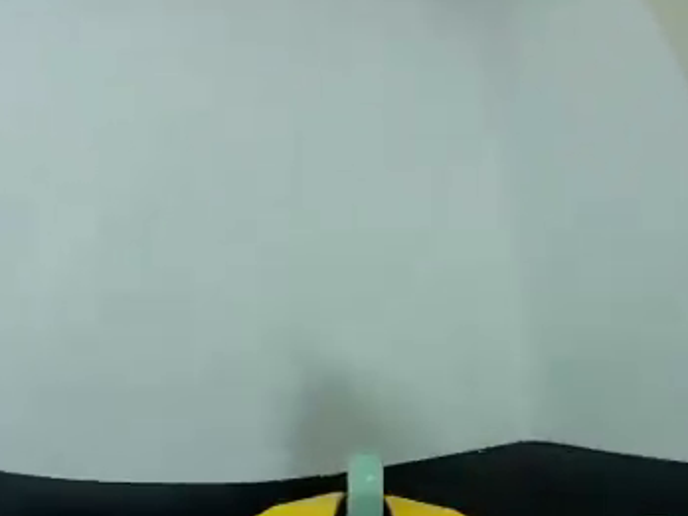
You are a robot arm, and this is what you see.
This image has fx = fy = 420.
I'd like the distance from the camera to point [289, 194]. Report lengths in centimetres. 79.4
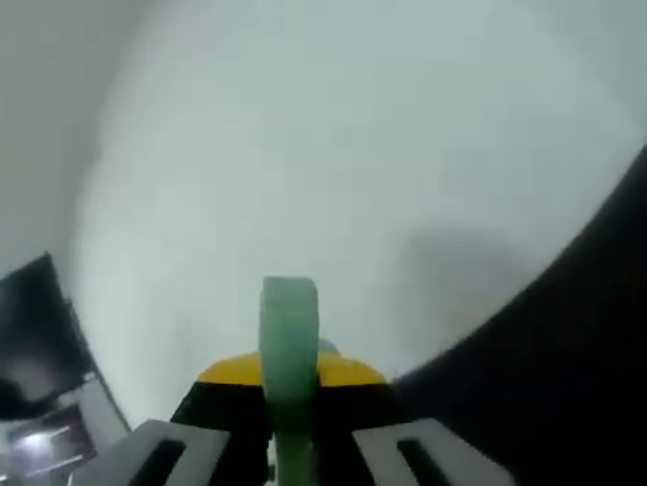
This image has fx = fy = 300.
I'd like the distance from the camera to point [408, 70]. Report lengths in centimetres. 49.6
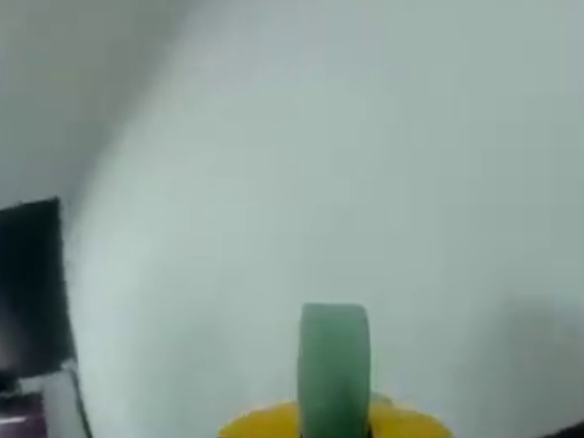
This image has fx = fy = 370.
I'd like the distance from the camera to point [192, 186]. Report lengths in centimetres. 109.7
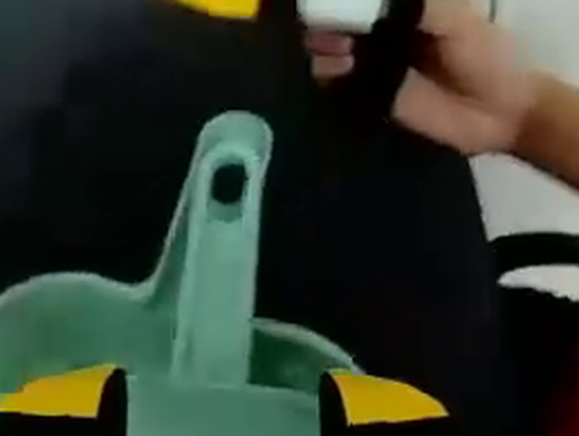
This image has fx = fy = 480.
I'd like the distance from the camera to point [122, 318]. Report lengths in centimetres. 15.6
